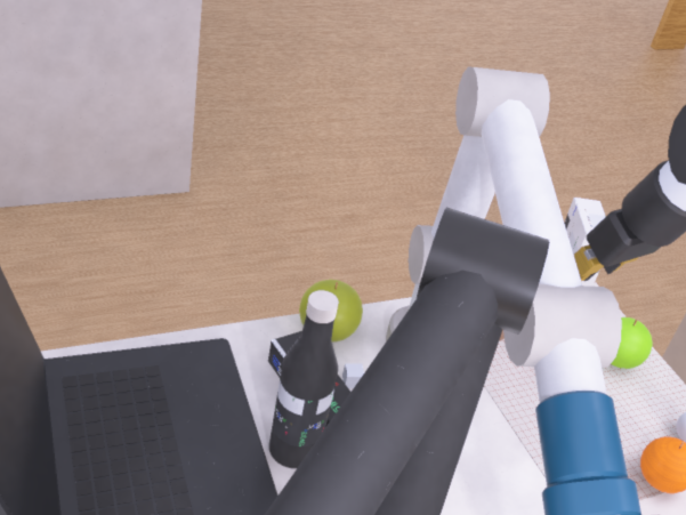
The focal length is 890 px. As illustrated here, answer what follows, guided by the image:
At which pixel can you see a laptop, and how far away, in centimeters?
(112, 428), 100.2 centimeters

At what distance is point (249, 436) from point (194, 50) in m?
1.60

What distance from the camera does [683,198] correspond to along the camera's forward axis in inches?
33.05

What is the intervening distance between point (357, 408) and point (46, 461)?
0.47 m

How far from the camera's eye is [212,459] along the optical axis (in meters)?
0.99

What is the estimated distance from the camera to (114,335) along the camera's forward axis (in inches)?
86.29

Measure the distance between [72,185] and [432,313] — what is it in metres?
2.10

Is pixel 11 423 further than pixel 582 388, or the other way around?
pixel 11 423

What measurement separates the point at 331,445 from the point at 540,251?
0.682 ft

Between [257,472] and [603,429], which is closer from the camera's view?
[603,429]

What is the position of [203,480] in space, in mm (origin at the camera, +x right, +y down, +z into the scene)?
(-150, 240, 969)

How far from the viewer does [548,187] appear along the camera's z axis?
33.20 inches

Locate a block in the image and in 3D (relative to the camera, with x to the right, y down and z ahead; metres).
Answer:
(352, 373), at (0.012, 0.145, 1.112)

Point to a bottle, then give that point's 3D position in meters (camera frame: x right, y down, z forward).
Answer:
(306,385), at (-0.038, 0.133, 0.928)

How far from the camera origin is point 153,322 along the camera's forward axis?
2.25 m

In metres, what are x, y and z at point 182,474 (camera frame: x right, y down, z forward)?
(-0.174, 0.234, 0.969)

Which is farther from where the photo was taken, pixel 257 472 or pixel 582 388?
pixel 257 472

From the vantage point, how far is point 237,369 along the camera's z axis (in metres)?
1.10

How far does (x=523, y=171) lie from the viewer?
0.85m

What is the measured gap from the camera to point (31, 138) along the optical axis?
239.2cm
